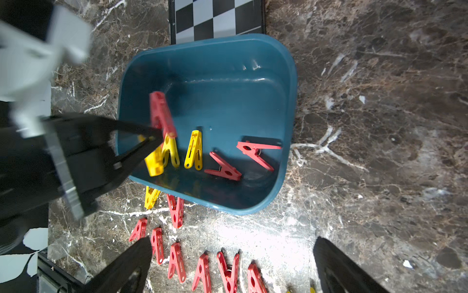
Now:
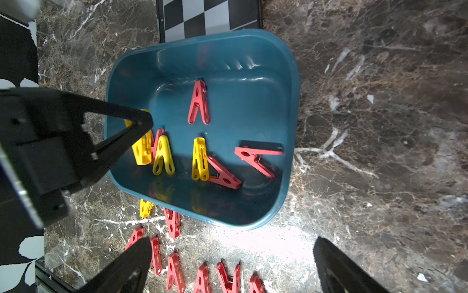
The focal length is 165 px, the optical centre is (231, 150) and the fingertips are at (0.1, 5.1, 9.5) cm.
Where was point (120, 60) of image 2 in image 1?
[132, 60]
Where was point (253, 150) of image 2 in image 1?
[254, 145]
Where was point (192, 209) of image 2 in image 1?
[195, 196]
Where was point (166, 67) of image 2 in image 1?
[175, 67]
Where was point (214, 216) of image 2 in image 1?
[215, 202]
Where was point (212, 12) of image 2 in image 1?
[220, 18]
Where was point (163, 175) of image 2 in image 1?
[169, 168]
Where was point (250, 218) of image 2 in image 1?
[248, 204]
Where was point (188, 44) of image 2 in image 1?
[196, 46]
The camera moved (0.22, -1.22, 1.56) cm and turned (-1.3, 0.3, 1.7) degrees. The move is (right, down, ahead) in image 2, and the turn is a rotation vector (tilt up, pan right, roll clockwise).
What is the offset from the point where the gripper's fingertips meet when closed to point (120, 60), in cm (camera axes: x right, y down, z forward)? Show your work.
In image 1: (132, 60)
Lens distortion: small
Corrected for the turn = (132, 60) rotated by (1.3, -0.3, -1.7) degrees = (127, 58)
Shift in x = 127 - 120 = 7 px, too small to triangulate
Estimated depth ≈ 20.6 cm
Right of the camera ≈ -13.9 cm
Down from the camera ≈ -10.5 cm
Offset = (right, down, depth) - fingertips = (-13.9, -10.5, 20.6) - (0.1, 5.1, 9.5) = (-14.0, -15.6, 11.1) cm
Between the fingers? no
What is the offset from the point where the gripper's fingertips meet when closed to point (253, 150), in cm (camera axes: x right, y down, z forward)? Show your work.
In image 1: (254, 145)
Lens distortion: small
Corrected for the turn = (254, 145) rotated by (1.3, -0.3, -1.7) degrees = (253, 141)
Shift in y = 141 - 150 = -9 px, too small to triangulate
Estimated depth ≈ 19.4 cm
Right of the camera = (x - centre x) × depth / focal length = (253 - 231) × 19.4 / 165 = 2.6 cm
Down from the camera = (y - centre y) × depth / focal length = (150 - 150) × 19.4 / 165 = 0.0 cm
Offset = (right, down, depth) - fingertips = (2.6, 0.0, 19.4) - (0.1, 5.1, 9.5) = (2.5, -5.1, 9.9) cm
Between the fingers? no
